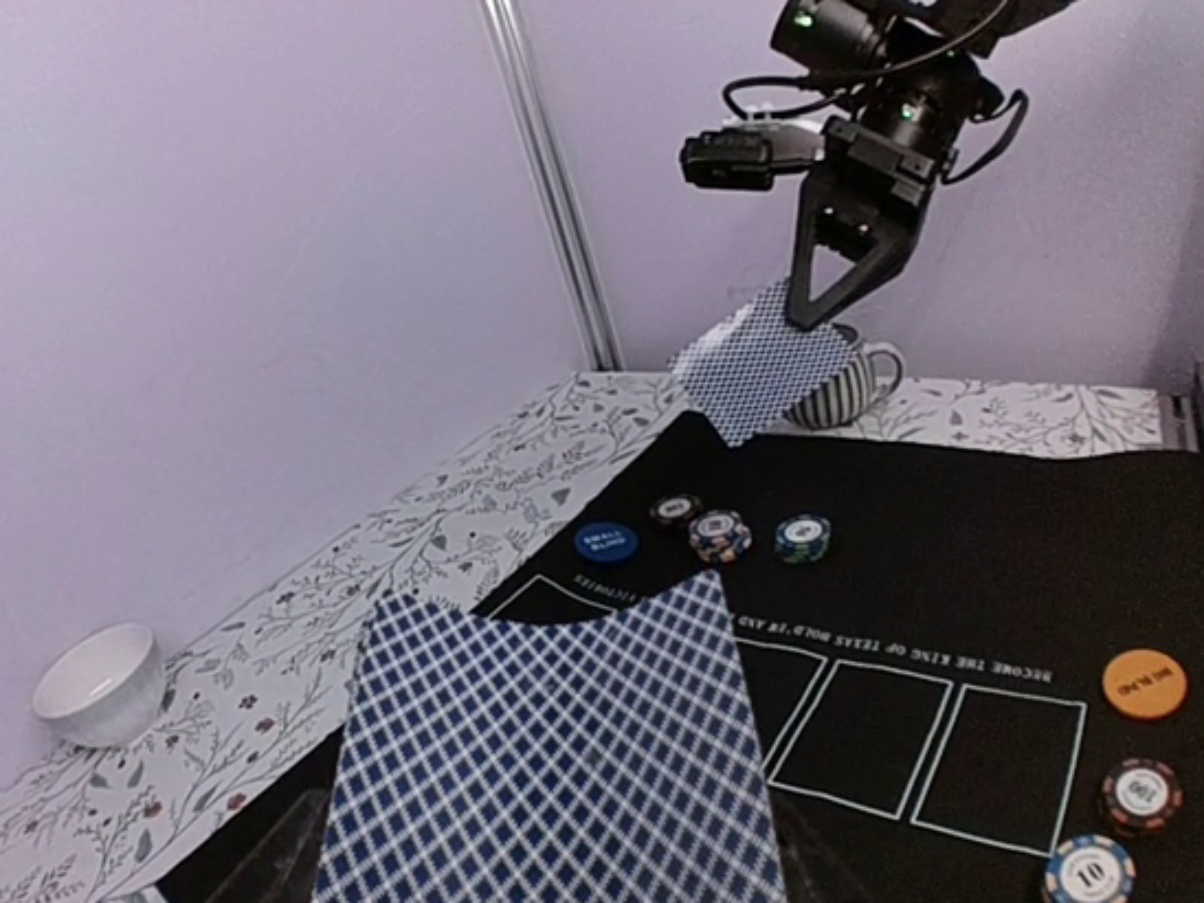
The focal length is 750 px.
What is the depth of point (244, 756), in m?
0.47
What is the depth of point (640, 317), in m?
0.96
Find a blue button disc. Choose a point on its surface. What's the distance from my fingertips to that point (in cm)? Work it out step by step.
Where the fingertips would meet: at (543, 830), depth: about 9.4 cm
Blue button disc: at (607, 543), depth: about 56.9 cm
Ahead = object depth - fingertip depth = 56.9 - 9.4 = 47.5 cm
Right of the fingertips: about 5.0 cm
Down from the fingertips: about 1.8 cm
Straight-line distance = sqrt(ahead^2 + right^2 + down^2) = sqrt(47.5^2 + 5.0^2 + 1.8^2) = 47.8 cm
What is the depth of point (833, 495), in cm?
54.7
